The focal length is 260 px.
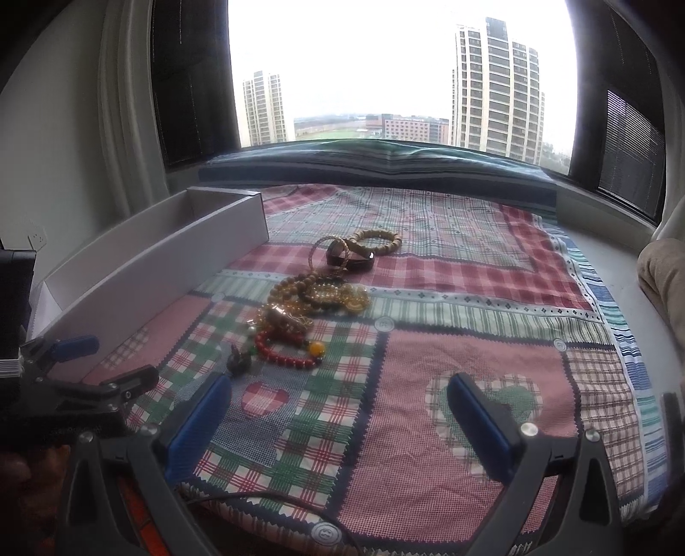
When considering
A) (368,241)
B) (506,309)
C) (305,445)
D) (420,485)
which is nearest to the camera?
(420,485)

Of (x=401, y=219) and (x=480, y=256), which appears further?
(x=401, y=219)

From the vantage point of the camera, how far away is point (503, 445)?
0.06 m

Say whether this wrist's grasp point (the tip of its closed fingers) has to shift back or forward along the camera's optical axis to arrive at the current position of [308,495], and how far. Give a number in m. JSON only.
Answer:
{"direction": "forward", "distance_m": 0.036}

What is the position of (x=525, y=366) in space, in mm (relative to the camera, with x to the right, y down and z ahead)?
(214, 81, 237)

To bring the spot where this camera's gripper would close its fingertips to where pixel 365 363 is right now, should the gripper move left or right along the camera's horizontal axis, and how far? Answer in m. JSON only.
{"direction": "right", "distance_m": 0.027}

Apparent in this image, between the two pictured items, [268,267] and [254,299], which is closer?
[254,299]

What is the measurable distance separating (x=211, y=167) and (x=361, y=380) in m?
0.90

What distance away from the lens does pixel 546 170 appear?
0.57 metres

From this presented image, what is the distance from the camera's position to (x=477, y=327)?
289mm

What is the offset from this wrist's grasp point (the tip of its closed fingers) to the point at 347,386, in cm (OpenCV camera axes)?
(0.8, 5.2, 11.5)

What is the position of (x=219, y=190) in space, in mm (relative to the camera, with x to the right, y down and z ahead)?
(-249, -221, 484)

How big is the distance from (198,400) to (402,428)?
18.2cm

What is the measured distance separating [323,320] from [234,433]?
169mm

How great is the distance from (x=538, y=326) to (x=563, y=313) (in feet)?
0.23

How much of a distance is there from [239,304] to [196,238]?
5.14 inches

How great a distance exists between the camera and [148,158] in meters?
0.73

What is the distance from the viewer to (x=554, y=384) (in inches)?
8.21

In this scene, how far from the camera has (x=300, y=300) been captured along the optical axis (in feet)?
1.10

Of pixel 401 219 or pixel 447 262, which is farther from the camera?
pixel 401 219

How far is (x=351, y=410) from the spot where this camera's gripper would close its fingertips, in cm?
12.1

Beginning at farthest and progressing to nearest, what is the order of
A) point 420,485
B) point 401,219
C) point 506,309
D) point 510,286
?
1. point 401,219
2. point 510,286
3. point 506,309
4. point 420,485

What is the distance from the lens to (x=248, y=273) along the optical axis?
408 mm

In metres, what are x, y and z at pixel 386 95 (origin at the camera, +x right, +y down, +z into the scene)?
(0.154, -0.633, 0.643)

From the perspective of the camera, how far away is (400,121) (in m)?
0.69

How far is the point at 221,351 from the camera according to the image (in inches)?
11.32

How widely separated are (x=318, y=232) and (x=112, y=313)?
1.289ft
